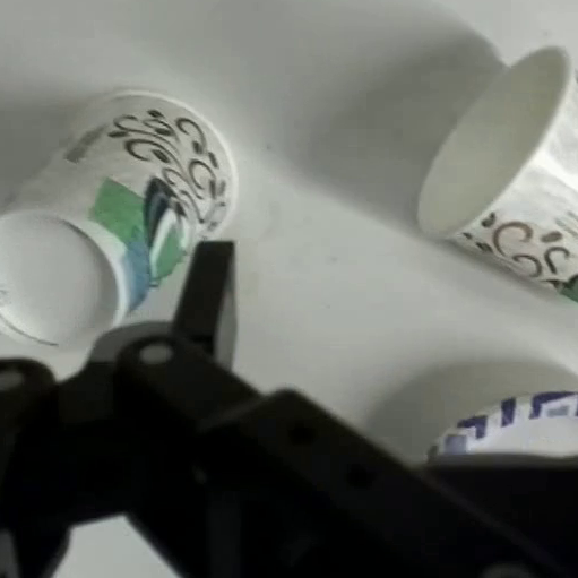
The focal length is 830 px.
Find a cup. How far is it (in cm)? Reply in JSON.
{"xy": [100, 224], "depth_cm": 29.5}
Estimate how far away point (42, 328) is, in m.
0.314
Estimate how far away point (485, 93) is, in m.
0.360
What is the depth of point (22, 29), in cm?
38.7
